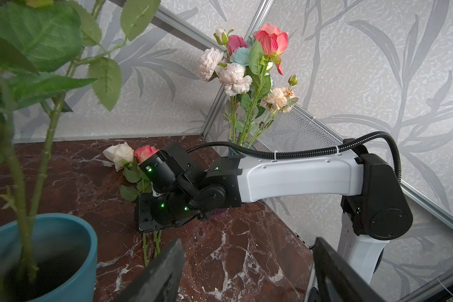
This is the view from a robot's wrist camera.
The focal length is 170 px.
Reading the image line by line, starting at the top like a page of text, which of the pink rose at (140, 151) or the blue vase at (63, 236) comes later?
The blue vase

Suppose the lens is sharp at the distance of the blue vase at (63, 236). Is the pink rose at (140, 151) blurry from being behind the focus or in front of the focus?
Behind the focus

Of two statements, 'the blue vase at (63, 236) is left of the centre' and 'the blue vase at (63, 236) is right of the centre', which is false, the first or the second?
The second

